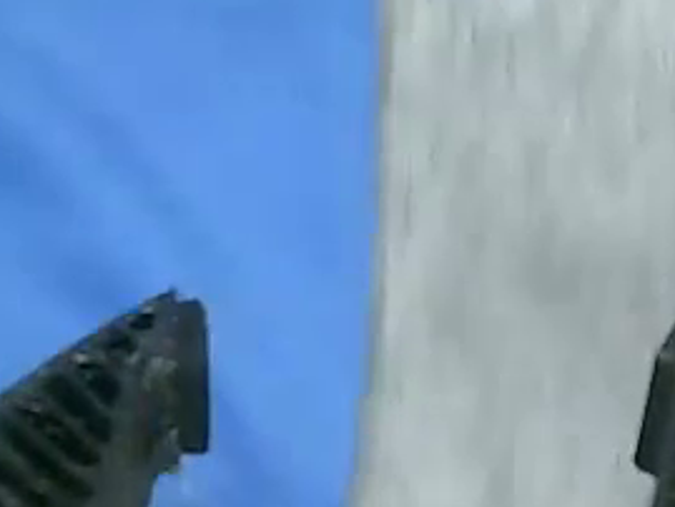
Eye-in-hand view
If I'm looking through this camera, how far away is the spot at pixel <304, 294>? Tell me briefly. 20.7cm from the camera.
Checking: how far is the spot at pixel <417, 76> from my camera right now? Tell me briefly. I'd estimate 20.5cm.
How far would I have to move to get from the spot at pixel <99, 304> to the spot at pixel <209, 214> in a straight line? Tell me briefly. roughly 2.5cm
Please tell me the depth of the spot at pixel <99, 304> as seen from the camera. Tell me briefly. It's 20.0cm away.
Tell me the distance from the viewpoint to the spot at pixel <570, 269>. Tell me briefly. Estimated at 21.5cm.
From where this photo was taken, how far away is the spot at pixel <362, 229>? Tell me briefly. Around 20.7cm.
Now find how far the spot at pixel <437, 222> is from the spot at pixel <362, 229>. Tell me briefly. Around 1.4cm.
